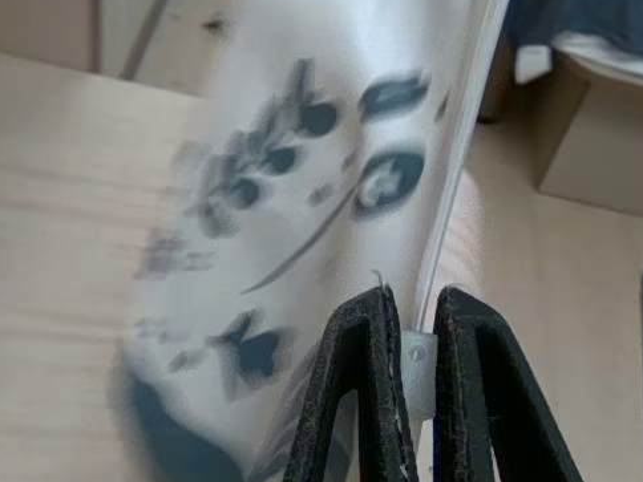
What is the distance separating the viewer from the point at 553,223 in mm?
1588

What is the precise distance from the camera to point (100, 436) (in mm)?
271

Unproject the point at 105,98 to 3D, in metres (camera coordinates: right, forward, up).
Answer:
(-0.093, 0.388, 0.061)

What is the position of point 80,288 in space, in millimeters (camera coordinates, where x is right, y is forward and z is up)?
(-86, 311, -18)

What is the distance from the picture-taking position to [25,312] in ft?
0.982

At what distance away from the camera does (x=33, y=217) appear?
33.2 cm

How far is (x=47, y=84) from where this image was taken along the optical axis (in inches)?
15.24

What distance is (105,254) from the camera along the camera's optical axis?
0.325 m

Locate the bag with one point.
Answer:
(310, 177)

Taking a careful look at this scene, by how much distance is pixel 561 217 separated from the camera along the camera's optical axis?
1604mm

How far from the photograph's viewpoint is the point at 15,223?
327mm
